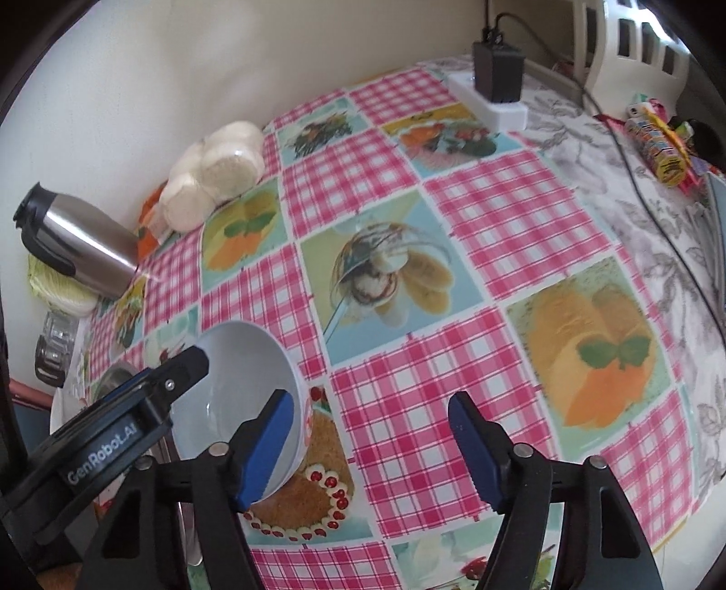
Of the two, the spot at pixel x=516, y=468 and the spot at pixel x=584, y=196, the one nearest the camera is the spot at pixel x=516, y=468.
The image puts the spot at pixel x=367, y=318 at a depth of 7.7 inches.
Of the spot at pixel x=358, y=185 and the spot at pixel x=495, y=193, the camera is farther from the spot at pixel x=358, y=185.
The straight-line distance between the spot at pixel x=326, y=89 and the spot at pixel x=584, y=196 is 17.3 inches.
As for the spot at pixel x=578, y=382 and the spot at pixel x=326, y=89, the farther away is the spot at pixel x=326, y=89.
